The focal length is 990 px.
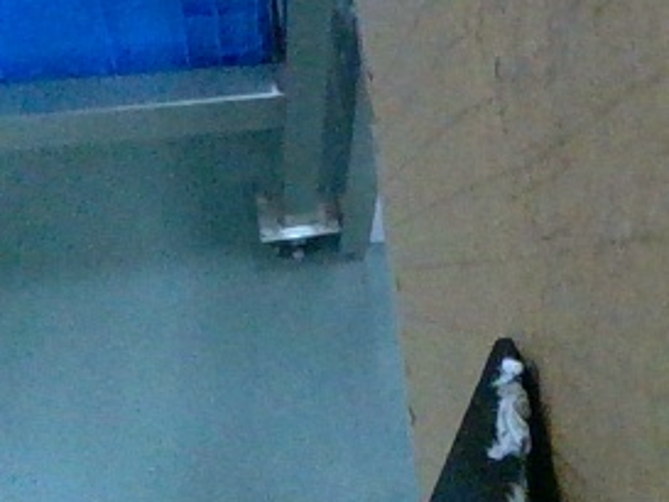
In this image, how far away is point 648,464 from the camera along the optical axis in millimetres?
63

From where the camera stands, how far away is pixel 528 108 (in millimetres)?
82

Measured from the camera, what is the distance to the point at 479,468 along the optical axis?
0.247ft

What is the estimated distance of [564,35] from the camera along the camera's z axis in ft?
0.227

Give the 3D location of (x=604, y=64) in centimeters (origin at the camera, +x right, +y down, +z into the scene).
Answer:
(1.7, -1.2, 6.2)

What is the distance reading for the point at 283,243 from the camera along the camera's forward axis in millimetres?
1162

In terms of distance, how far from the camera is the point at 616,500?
0.067 m

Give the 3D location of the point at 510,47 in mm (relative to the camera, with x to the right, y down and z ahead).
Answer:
(15, -18, 85)

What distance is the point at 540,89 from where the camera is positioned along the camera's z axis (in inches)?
3.06

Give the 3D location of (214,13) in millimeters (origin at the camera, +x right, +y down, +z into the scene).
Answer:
(-96, -193, 808)

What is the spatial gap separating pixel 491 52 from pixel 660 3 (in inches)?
1.52

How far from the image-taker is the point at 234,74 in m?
0.887

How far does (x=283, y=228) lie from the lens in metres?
1.161
